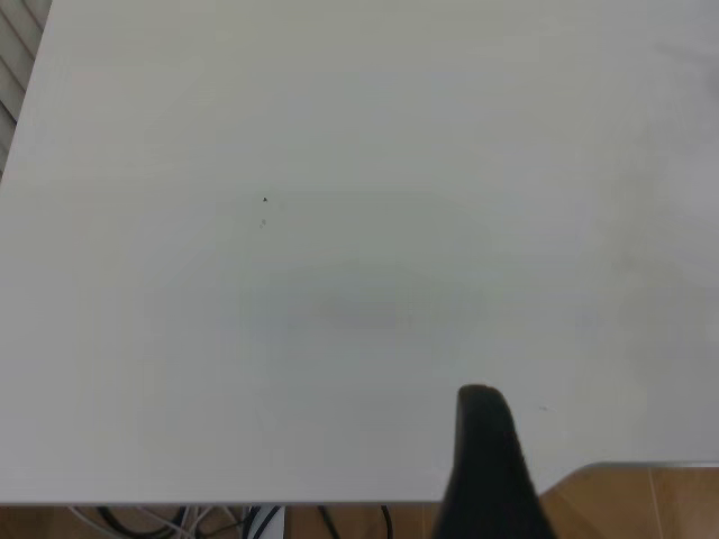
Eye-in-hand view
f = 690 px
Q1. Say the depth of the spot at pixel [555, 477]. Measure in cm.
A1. 46 centimeters

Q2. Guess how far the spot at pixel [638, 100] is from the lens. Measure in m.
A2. 0.59 meters

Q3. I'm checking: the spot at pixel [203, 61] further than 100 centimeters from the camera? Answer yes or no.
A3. no

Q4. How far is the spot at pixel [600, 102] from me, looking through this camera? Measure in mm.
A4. 593 millimeters

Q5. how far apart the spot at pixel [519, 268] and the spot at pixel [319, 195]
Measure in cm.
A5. 17 centimeters

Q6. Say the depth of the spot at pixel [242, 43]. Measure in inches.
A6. 25 inches

